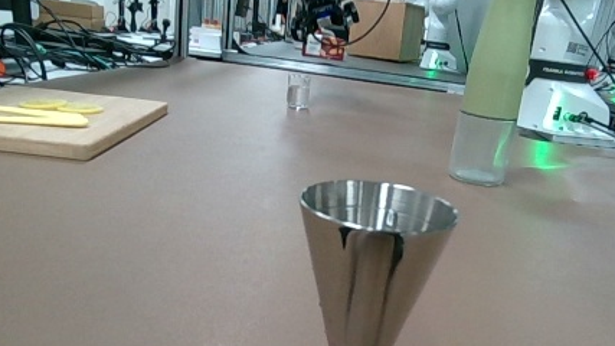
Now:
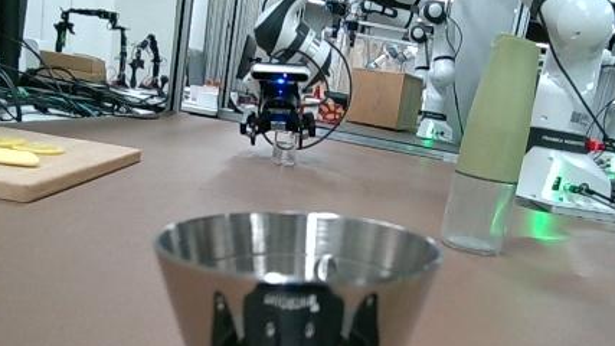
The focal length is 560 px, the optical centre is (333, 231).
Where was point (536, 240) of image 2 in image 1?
[536, 169]
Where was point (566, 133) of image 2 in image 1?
[566, 64]
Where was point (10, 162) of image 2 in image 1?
[64, 123]
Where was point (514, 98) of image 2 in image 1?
[513, 42]
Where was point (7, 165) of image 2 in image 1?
[62, 126]
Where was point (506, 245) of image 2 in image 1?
[508, 176]
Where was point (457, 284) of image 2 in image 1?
[464, 213]
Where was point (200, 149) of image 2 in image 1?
[218, 97]
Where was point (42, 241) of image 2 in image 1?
[114, 193]
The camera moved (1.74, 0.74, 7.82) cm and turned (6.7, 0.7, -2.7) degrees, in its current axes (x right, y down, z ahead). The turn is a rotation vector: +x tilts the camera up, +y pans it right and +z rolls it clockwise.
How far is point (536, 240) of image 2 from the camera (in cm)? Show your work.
In image 1: (536, 169)
Lens distortion: small
Without the rotation = (536, 169) rotated by (-6.7, -0.7, 2.7) degrees = (528, 244)
Disparity in x = 528 - 536 = -8 px, too small to triangulate
Depth by eye ≈ 75.9 cm
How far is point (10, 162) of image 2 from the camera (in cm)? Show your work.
In image 1: (64, 123)
Lens distortion: small
Without the rotation = (64, 123) rotated by (-6.7, -0.7, 2.7) degrees = (64, 177)
Disparity in x = 64 - 10 = 54 px
Pixels from centre = 64 - 333 = -269 px
Depth = (focal length · move right - pixels from centre · move ahead) / disparity = (560 · 1.74 - (-269) · 7.82) / 54 = (974.4 - (-2103.58)) / 54 = 3077.98 / 54 = 57.0 cm
